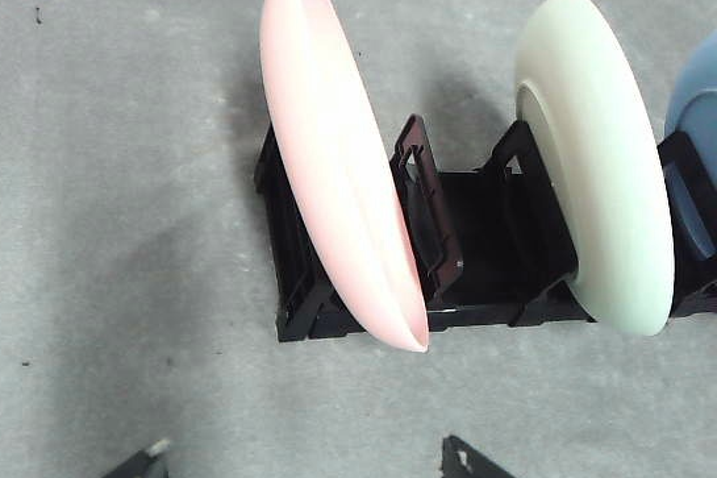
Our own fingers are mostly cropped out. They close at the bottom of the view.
Query: Lateral offset, tool tip to the blue plate at (x=692, y=115)? Round it.
Result: right: 26 cm
Query: What distance lies between the pink plate at (x=320, y=109) and the tips of the gripper? Round it.
Result: 15 cm
Query: How much does the wrist need to advance for the fingertips to be even with the blue plate at (x=692, y=115)? Round it.
Result: 32 cm
